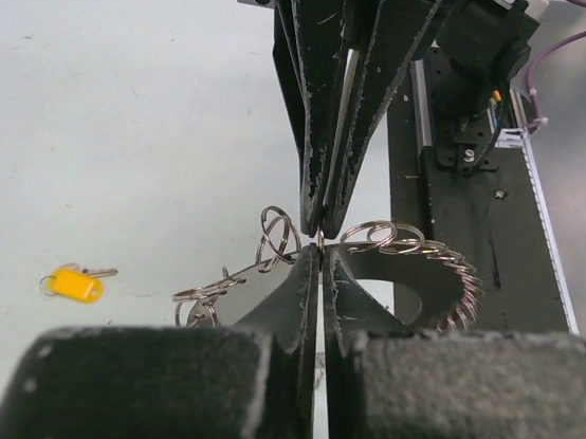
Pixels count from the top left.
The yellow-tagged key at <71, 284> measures 2.1 centimetres across.
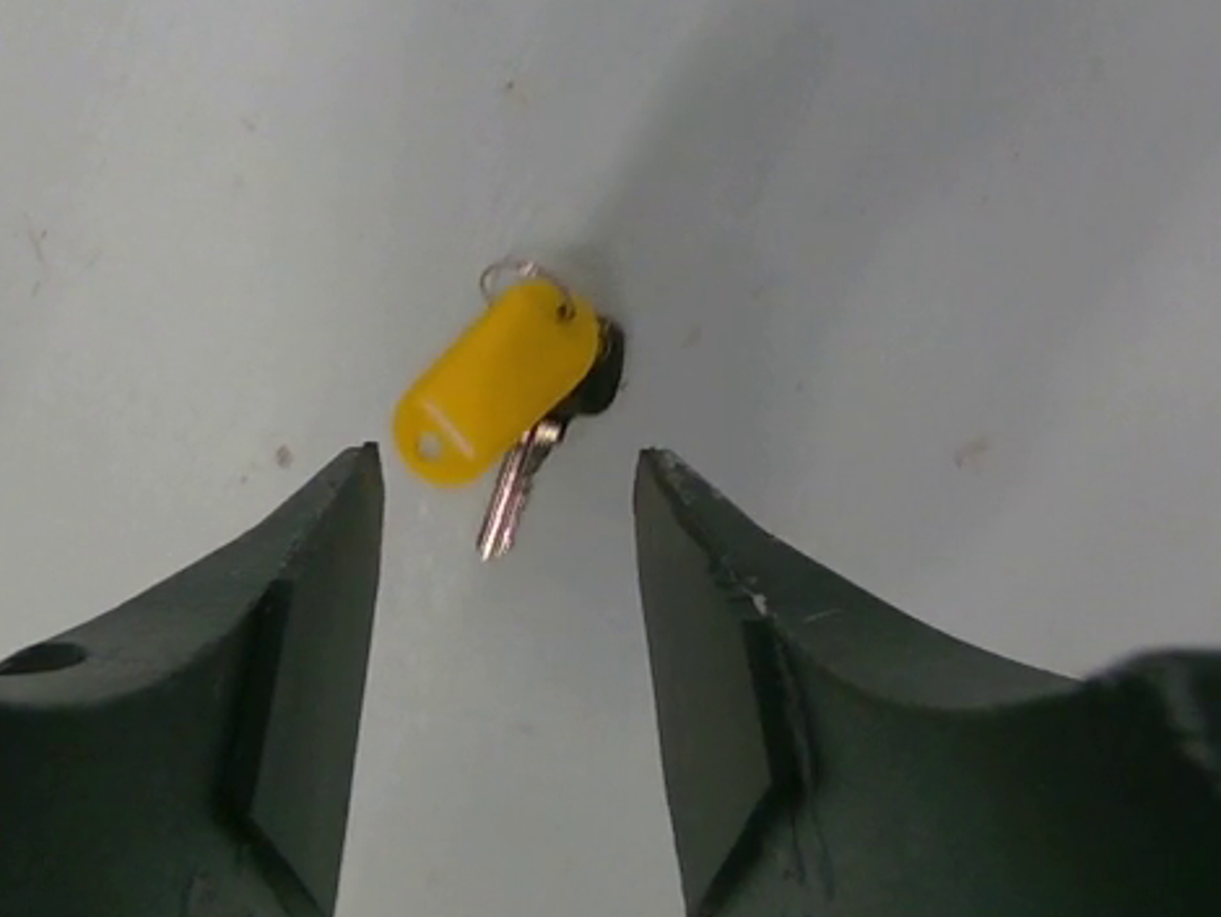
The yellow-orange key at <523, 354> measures 2.0 centimetres across.
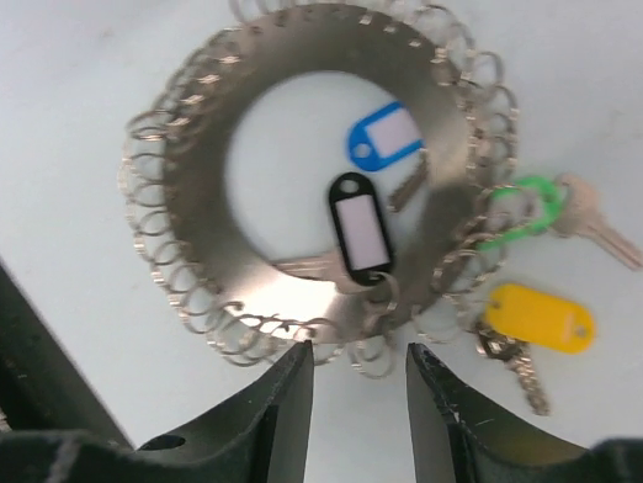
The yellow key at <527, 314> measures 2.1 centimetres across.
